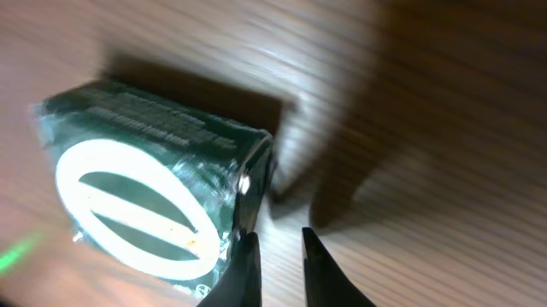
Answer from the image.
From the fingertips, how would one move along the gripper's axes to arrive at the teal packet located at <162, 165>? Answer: Left 1.1 in; up 1.5 in; back 0.4 in
